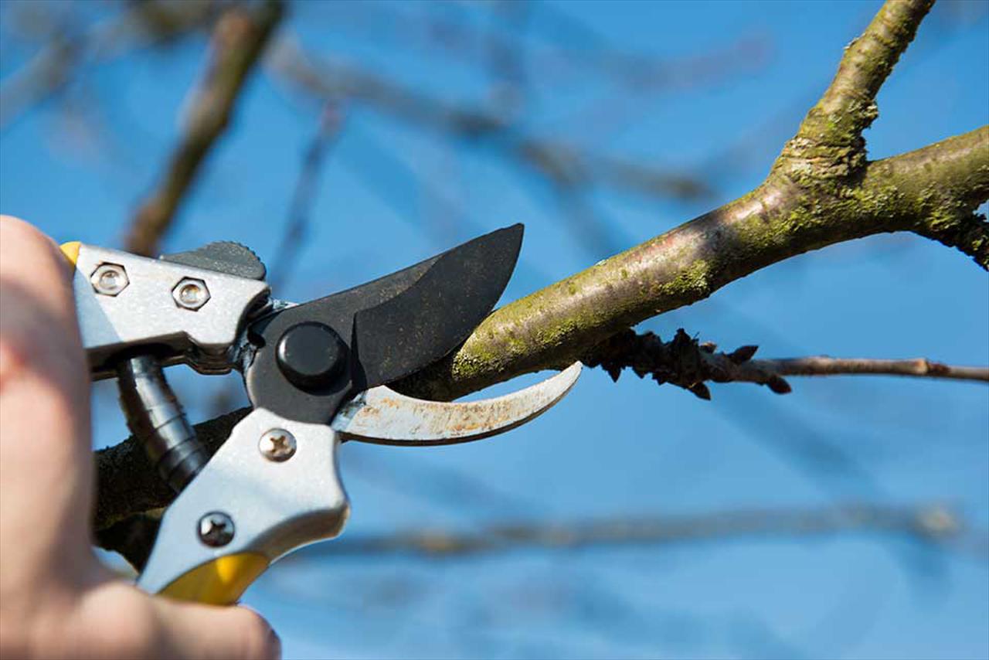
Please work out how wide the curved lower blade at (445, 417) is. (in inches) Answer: 0.4
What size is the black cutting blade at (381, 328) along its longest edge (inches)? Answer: 3.0
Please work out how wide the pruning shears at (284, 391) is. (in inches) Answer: 2.9
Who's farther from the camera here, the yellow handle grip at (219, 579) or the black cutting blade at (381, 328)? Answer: black cutting blade
